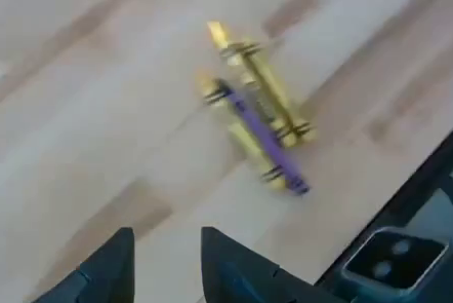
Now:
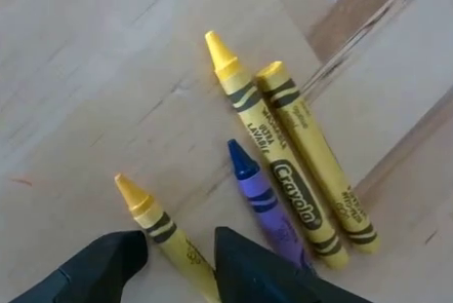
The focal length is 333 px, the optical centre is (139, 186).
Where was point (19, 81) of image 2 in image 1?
[127, 38]
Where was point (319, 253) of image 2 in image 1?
[281, 139]
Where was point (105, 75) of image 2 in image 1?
[166, 38]
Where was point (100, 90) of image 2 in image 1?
[164, 45]
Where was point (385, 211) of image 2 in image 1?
[318, 121]
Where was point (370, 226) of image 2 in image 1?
[309, 125]
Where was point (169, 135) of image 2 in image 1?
[196, 68]
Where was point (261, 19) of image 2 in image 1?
[240, 17]
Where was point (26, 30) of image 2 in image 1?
[131, 16]
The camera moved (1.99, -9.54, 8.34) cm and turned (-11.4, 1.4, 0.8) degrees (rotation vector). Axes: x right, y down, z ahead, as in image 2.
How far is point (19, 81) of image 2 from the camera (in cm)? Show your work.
Same point in image 1: (127, 38)
Lens distortion: small
Corrected for the turn = (127, 38) rotated by (11.4, -1.4, -0.8) degrees = (114, -50)
Disparity in y = -50 - 81 = -131 px
Pixels from centre = -50 - 186 = -236 px
Depth = (focal length × move down - pixels from centre × move ahead) / disparity = (333 × (-9.54) - (-236) × 8.34) / (-131) = (-3176.82 - (-1968.24)) / (-131) = -1208.58 / (-131) = 9.2 cm
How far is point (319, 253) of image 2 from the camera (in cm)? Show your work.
Same point in image 1: (281, 139)
Lens distortion: small
Corrected for the turn = (281, 139) rotated by (11.4, -1.4, -0.8) degrees = (277, 67)
Disparity in y = 67 - 253 = -186 px
Pixels from centre = 67 - 186 = -119 px
Depth = (focal length × move down - pixels from centre × move ahead) / disparity = (333 × (-9.54) - (-119) × 8.34) / (-186) = (-3176.82 - (-992.46)) / (-186) = -2184.36 / (-186) = 11.7 cm
